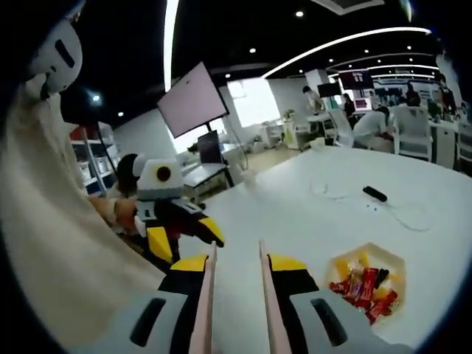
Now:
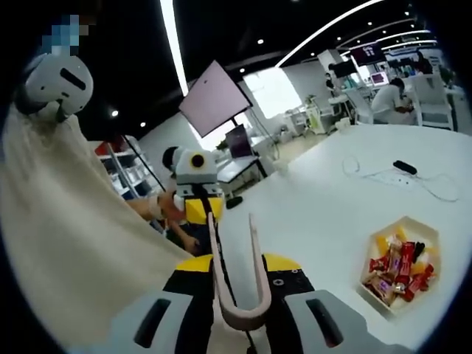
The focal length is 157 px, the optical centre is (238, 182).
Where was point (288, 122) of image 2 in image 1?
[263, 133]
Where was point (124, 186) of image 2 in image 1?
[92, 176]
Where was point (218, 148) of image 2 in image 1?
[189, 150]
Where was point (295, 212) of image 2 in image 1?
[257, 227]
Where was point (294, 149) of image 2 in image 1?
[264, 161]
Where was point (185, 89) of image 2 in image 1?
[168, 85]
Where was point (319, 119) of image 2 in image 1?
[294, 135]
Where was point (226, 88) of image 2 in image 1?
[207, 92]
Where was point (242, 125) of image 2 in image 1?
[215, 131]
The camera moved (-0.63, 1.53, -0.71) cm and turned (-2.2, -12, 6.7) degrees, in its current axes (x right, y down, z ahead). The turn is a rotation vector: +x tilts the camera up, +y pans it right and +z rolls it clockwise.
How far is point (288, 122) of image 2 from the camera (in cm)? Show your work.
Match in image 1: (263, 133)
Lens distortion: too large to triangulate
Depth by eye ~ 452.6 cm
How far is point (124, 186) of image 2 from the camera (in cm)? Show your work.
Match in image 1: (92, 176)
Lens distortion: too large to triangulate
Depth by eye ~ 177.0 cm
